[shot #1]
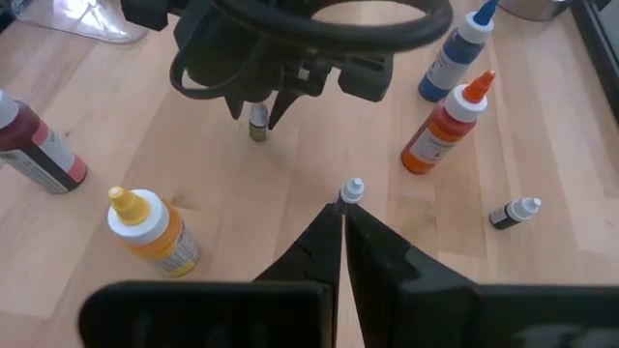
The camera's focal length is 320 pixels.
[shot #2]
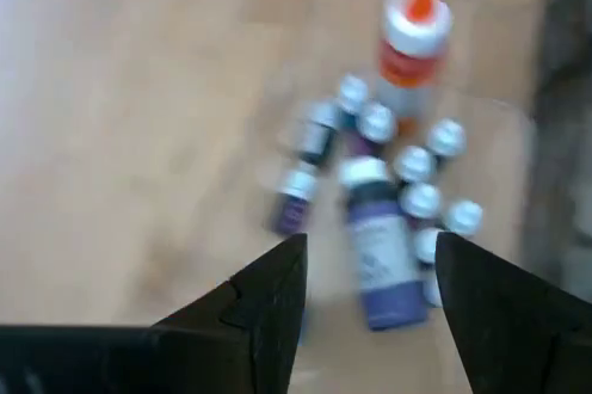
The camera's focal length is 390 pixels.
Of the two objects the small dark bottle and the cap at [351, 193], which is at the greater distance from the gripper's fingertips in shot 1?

The small dark bottle.

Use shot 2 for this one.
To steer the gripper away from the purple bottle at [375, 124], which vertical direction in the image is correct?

Down.

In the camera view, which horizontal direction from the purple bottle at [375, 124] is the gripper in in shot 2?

Left.

